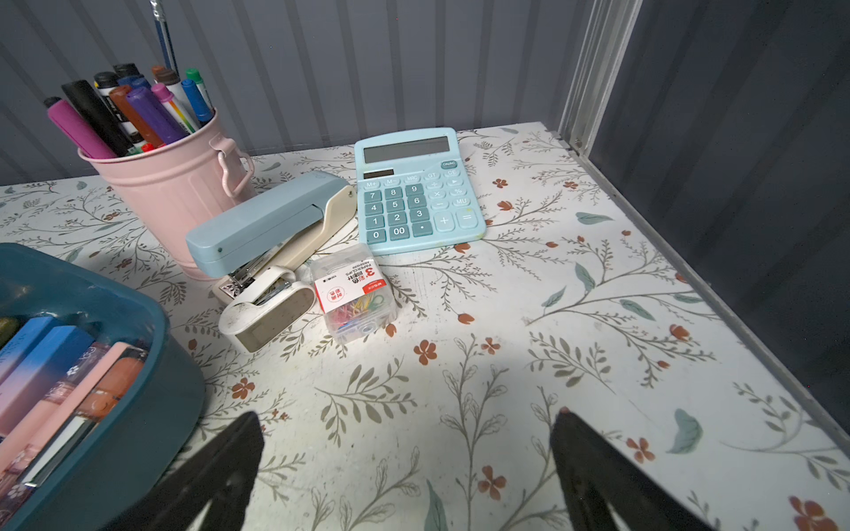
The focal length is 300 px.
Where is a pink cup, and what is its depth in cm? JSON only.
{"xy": [178, 183], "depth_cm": 22.0}
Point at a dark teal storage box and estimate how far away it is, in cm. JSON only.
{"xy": [119, 461], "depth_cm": 14.2}
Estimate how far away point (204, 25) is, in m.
0.34
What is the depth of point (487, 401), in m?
0.19
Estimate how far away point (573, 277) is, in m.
0.24
